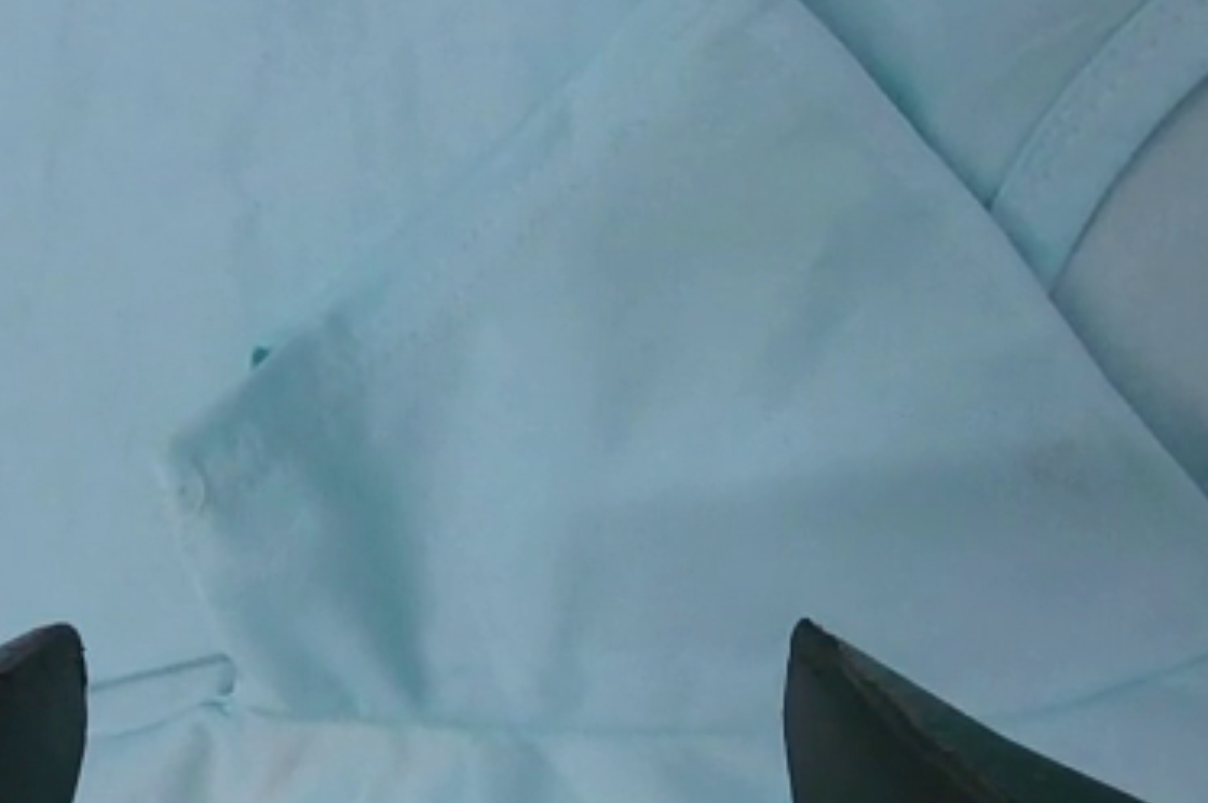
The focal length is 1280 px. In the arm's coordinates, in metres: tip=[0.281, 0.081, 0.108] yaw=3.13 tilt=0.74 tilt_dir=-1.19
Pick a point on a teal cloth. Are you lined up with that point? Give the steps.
Teal cloth: pixel (636, 118)
Spot straight below the gripper: (623, 499)
Error right in the image: about 0.002 m
Error up in the image: about 0.068 m
Image right, in the arm's axes = (cos(yaw), sin(yaw)) = (cos(3.13), sin(3.13)) = (-1.000, 0.012)
Image up, in the arm's axes = (-sin(yaw), cos(yaw)) = (-0.012, -1.000)
Move = error right * image right + error up * image up = 0.002 * (-1.000, 0.012) + 0.068 * (-0.012, -1.000) = (-0.003, -0.068) m
Target = tip + move = (0.281, 0.081) + (-0.003, -0.068) = (0.278, 0.013) m
Length of the move = sqrt((-0.003)^2 + (-0.068)^2) = 0.068 m
Lined up (within 0.02 m)? 0.068 >= 0.02, so no
